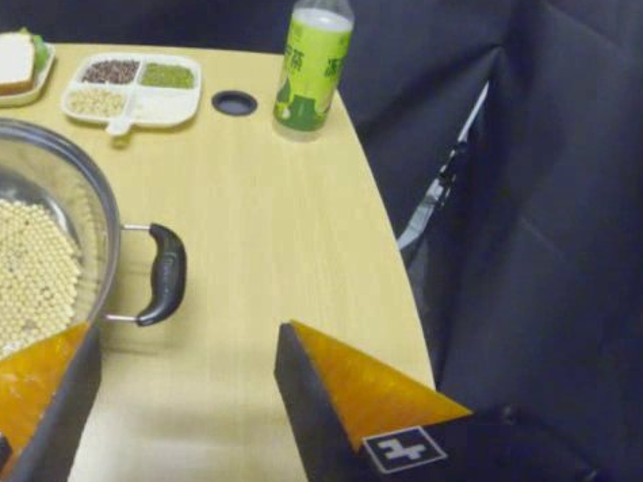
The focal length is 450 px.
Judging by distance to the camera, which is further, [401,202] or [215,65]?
[401,202]

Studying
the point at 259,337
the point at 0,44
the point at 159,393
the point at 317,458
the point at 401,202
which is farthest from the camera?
the point at 401,202

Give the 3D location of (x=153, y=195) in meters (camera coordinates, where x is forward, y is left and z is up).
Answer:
(0.368, 0.150, 0.044)

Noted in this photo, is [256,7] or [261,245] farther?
[256,7]

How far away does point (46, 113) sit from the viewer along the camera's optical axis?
0.402 meters

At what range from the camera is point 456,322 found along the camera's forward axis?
0.953 m

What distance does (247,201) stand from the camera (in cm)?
39.0

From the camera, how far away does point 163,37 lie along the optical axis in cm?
63.0

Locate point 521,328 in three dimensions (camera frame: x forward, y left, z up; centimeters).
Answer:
(75.5, -38.9, -19.7)

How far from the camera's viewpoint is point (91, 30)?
1.902 ft

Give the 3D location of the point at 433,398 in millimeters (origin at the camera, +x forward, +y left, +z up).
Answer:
(110, -33, -49)

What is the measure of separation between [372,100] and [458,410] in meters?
0.819

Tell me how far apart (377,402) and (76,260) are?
11.10 inches

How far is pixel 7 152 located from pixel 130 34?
0.465 m

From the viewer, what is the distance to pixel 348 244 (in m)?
0.385

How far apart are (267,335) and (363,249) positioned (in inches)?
4.91

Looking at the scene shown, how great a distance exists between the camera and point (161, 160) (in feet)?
1.305

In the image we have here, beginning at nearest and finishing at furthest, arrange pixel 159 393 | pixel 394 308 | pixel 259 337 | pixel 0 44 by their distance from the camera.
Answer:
1. pixel 159 393
2. pixel 259 337
3. pixel 394 308
4. pixel 0 44

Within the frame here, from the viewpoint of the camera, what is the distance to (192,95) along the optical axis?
0.460 m

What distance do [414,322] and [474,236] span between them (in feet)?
2.069

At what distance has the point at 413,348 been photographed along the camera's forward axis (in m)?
0.331

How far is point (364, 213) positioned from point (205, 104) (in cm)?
24.0

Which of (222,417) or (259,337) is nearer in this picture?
(222,417)
